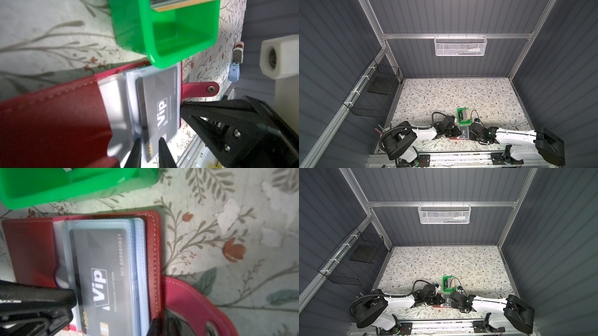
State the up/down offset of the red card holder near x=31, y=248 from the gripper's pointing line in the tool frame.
Up by 3.0 cm.
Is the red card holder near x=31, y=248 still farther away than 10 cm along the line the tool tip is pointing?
No.
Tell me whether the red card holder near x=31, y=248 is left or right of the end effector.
Left.
